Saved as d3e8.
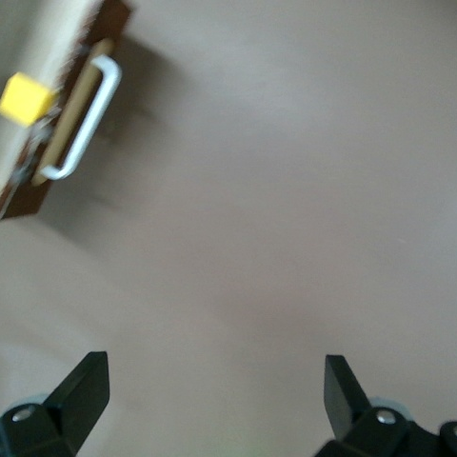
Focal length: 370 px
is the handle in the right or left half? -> left
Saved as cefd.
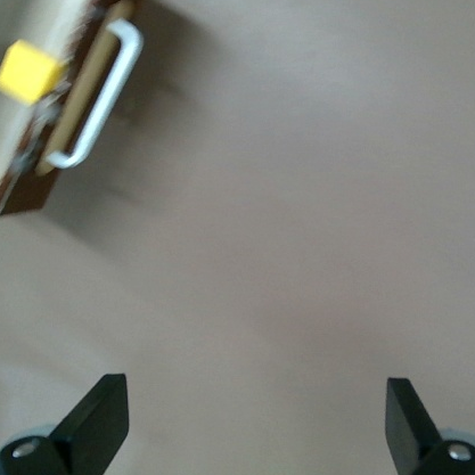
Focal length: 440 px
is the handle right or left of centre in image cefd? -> left
